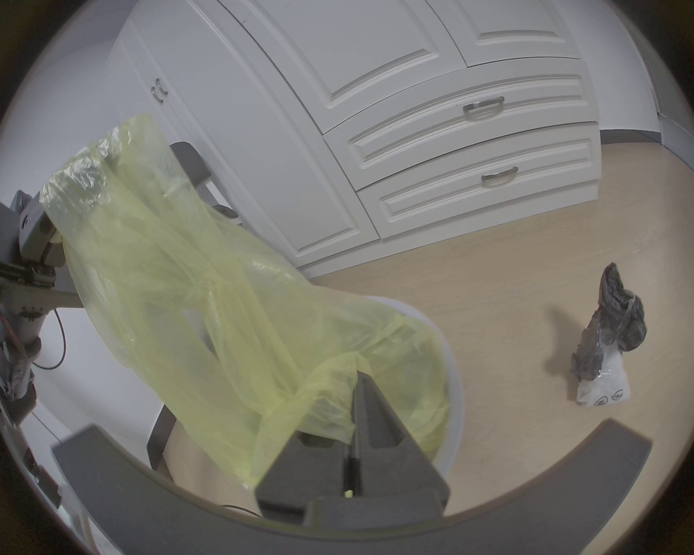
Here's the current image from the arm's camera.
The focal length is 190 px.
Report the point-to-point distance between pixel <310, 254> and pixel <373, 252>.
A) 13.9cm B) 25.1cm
B

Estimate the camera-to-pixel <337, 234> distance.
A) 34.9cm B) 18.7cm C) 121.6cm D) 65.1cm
D

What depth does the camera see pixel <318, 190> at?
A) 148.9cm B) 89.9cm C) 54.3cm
C

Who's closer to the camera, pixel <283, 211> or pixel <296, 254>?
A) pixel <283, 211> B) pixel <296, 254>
A

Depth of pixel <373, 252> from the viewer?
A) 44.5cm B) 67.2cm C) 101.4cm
B

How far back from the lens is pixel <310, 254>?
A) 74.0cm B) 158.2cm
A

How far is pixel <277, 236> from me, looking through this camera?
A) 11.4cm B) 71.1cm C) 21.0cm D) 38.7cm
B

